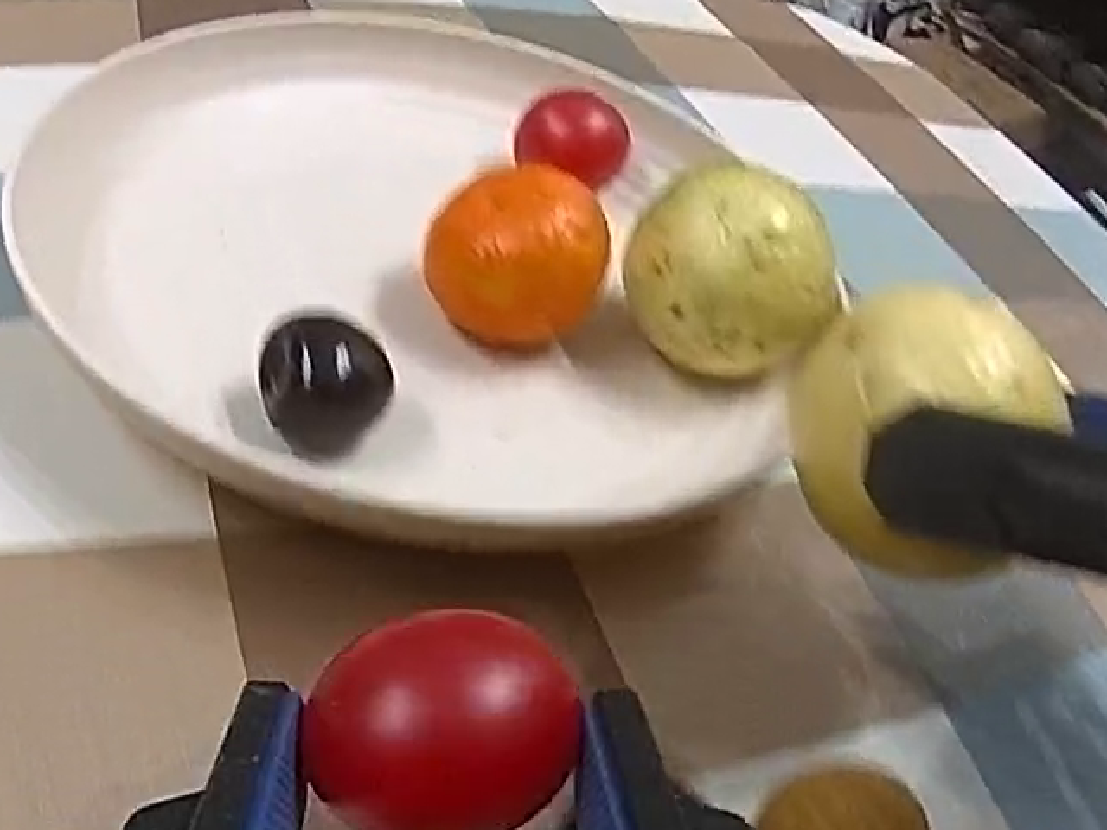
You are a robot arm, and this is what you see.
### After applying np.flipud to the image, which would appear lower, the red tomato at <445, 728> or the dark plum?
the dark plum

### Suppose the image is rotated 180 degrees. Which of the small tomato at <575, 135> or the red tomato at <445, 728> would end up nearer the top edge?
the red tomato

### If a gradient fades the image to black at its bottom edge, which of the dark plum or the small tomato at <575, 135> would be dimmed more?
the dark plum

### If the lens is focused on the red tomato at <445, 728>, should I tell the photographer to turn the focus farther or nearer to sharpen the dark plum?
farther

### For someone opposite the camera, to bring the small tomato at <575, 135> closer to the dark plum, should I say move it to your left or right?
right

